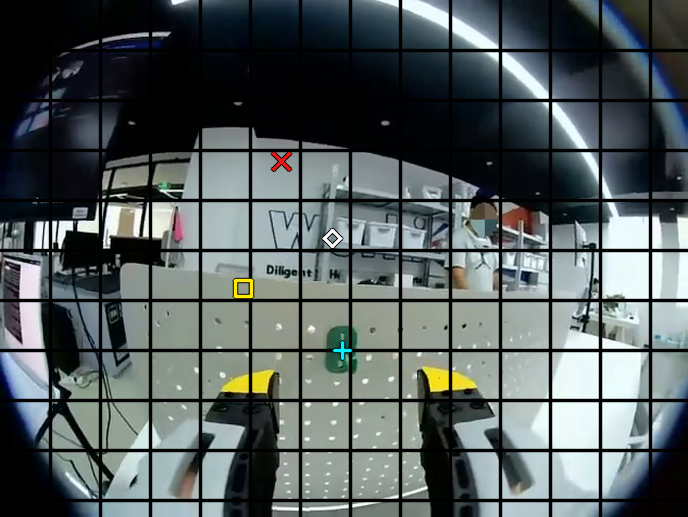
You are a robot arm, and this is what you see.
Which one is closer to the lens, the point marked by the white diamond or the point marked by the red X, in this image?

point marked by the white diamond

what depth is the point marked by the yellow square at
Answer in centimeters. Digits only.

16.3

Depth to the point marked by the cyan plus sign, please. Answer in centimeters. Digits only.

18.2

